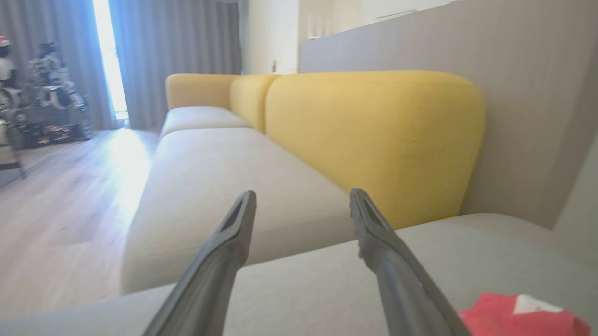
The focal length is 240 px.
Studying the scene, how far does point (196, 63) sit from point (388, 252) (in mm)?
3642

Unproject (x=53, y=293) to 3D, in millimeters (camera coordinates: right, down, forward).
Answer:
(-772, 395, 698)

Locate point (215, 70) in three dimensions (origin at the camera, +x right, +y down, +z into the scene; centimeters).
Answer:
(-112.2, -132.2, 325.8)

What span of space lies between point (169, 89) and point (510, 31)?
8.858 ft

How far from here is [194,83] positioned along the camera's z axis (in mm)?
2479

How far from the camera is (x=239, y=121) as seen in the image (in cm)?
171.8

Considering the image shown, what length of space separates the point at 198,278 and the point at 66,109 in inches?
134.90

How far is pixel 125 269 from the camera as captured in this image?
1.459 feet

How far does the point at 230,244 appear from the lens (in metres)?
0.075

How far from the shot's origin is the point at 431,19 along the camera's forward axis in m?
0.788

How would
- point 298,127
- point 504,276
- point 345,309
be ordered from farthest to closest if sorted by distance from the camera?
point 298,127 → point 504,276 → point 345,309

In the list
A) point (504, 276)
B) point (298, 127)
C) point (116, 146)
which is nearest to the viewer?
point (504, 276)

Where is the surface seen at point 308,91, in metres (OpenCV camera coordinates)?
(0.037, -0.310, 0.982)

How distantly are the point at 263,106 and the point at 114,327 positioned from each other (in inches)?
56.24

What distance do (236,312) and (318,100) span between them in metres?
0.758

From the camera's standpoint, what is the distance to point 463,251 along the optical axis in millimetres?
397

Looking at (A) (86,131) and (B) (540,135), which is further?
(A) (86,131)

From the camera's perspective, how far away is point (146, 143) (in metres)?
2.416

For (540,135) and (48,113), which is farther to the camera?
(48,113)

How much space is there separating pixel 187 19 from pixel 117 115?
1.484 metres

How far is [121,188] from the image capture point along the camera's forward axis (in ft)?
4.673

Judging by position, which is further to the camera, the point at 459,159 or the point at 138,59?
the point at 138,59

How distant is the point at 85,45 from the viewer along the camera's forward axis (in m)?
2.635
